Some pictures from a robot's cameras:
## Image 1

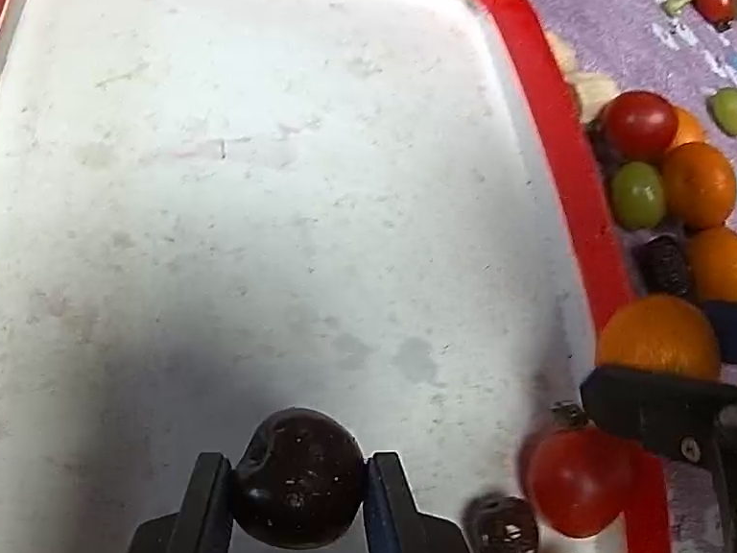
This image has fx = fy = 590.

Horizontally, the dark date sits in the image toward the right.
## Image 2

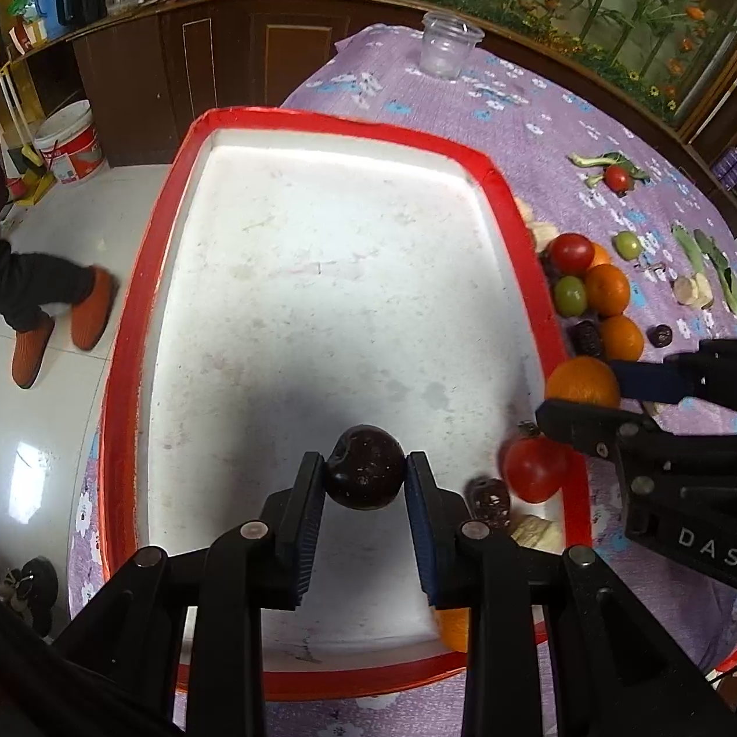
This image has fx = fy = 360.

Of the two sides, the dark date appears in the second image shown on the right.
